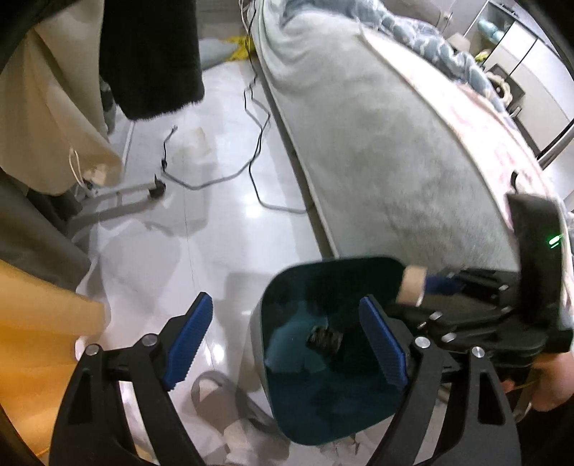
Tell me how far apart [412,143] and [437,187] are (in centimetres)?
7.5

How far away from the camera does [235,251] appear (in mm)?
522

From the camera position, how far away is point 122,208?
1.576ft

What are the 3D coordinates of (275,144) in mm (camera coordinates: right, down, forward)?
(-33, -309, 688)

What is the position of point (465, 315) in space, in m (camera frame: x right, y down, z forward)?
(0.125, 0.054, 0.108)

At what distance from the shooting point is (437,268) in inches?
9.07

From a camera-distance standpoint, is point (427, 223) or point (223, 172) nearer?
point (427, 223)

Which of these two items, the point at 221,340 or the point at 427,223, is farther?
the point at 221,340

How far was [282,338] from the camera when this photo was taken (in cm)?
44.6

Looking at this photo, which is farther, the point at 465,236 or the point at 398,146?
the point at 398,146

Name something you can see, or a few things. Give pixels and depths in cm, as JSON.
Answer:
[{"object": "bed", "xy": [377, 151], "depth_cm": 30.8}, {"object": "glossy white tiled floor", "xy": [215, 222], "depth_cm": 53.6}, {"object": "dark crumpled wrapper", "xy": [325, 339], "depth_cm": 45.9}]

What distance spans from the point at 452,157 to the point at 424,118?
0.07m

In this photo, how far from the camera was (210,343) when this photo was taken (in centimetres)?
42.8

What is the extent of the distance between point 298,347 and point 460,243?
15.11 inches

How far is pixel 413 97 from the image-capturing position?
247 millimetres

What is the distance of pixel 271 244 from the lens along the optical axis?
1.809ft

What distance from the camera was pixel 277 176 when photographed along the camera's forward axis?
636 mm

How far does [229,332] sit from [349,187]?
15.41 inches
